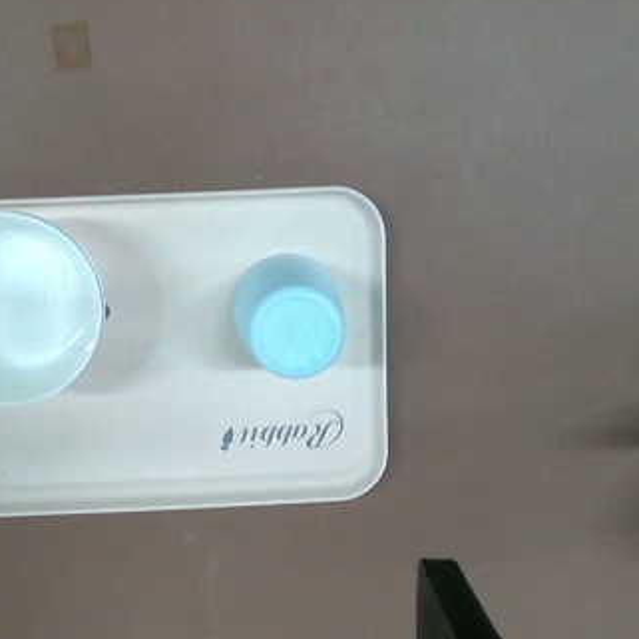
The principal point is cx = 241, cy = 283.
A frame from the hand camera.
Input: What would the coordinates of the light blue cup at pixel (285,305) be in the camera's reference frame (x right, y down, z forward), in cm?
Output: (2.4, 1.2, 41.6)
